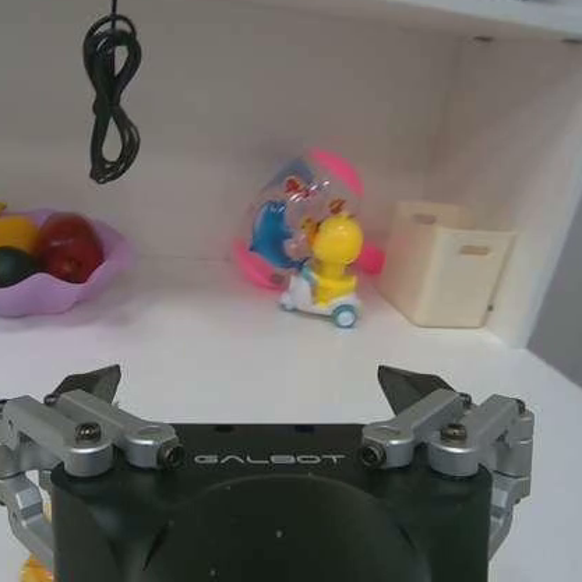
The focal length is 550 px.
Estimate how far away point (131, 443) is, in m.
0.123
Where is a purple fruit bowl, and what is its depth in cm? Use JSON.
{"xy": [23, 268], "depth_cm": 51.4}
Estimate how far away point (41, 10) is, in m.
0.565
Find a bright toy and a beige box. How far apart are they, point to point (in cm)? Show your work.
Bright toy: pixel (318, 247), depth ≈ 57.5 cm
Beige box: pixel (458, 282), depth ≈ 59.0 cm
Gap across the image ≈ 15.9 cm
Depth gap = 59.0 - 57.5 = 1.5 cm
Total distance = √(gap across the image² + depth gap²) = √(15.9² + 1.5²) = 16.0 cm
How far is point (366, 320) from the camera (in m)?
0.618
